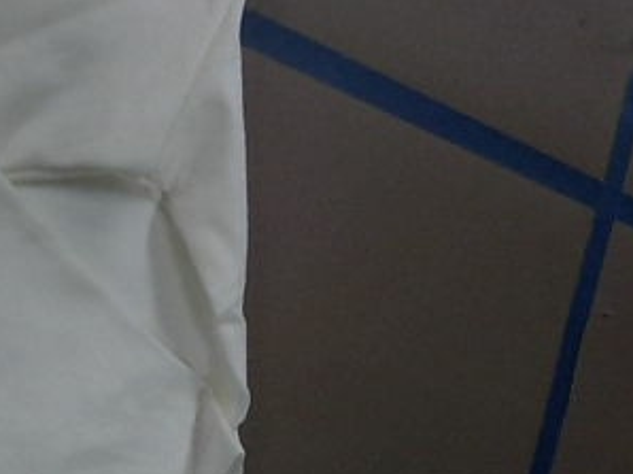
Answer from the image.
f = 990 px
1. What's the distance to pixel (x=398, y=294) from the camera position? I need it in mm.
298 millimeters.
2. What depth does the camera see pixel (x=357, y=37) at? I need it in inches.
11.2 inches.
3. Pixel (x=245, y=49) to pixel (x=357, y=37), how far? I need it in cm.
3.8 centimeters.
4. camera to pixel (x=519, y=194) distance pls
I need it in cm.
32.3 centimeters.
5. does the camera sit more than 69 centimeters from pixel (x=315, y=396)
No.
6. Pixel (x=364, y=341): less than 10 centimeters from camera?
No.
